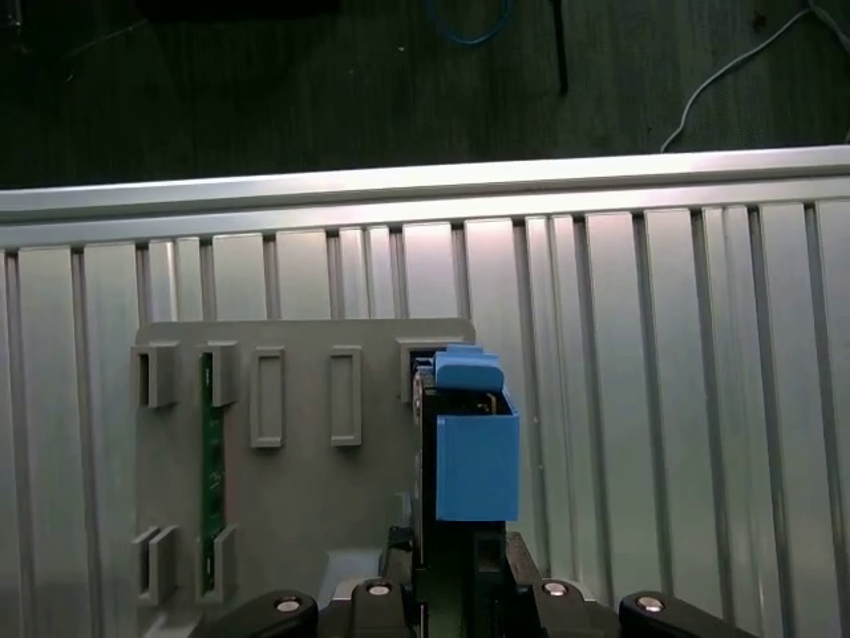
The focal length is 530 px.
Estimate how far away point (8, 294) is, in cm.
31.9
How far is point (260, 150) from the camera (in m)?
1.178
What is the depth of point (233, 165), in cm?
117.2
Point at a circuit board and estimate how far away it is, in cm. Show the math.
Position in the image: (210, 415)
Edges: (213, 398), (213, 589)
Apparent size = 589 - 398 = 191 px
Physical size: about 11.0 cm
Depth = focal length * physical size / apparent size = 530 * 11.0 / 191 = 30.5 cm
